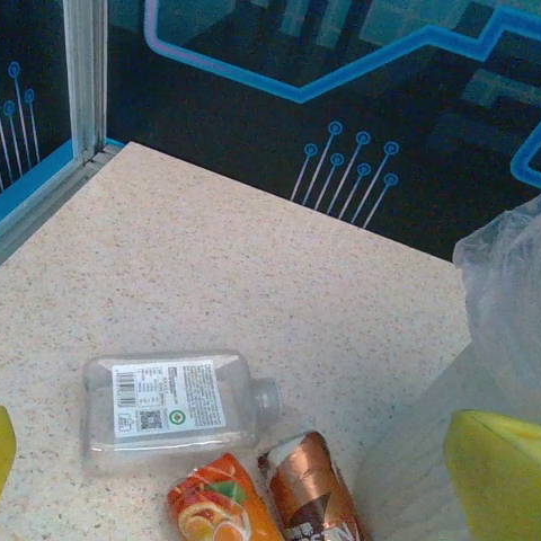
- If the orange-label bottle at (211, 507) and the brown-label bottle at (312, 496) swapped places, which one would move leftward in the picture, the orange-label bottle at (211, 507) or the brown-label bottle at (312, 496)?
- The brown-label bottle
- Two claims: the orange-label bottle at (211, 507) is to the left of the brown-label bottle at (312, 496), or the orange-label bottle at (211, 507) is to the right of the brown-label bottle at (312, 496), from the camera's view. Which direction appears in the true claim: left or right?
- Left
